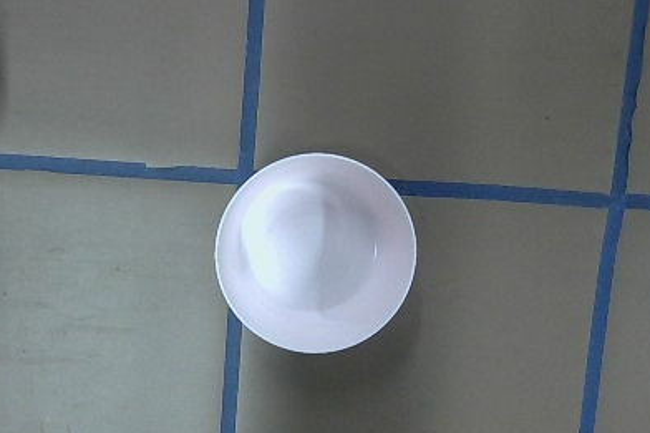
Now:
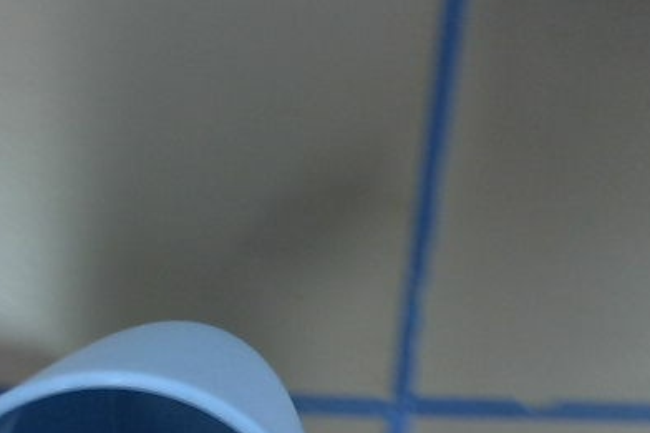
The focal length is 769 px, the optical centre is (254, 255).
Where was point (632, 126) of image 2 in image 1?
out of view
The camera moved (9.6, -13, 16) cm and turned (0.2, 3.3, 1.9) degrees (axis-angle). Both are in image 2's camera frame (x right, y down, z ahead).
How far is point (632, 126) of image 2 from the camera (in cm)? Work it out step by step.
Same point in image 1: out of view, so can't triangulate
Depth ≈ 33.4 cm
